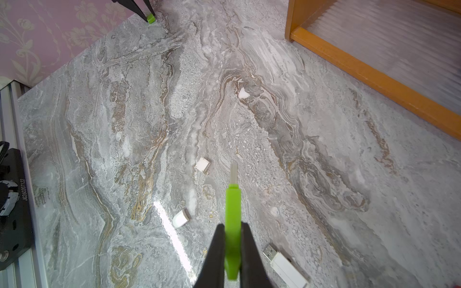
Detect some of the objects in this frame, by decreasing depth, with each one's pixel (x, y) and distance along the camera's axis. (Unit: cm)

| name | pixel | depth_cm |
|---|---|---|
| wooden frame | [304, 12] | 26.1 |
| small white plastic piece | [202, 165] | 23.9 |
| small white plastic piece | [181, 218] | 21.9 |
| small white plastic piece | [293, 279] | 17.7 |
| small green object | [232, 261] | 7.5 |

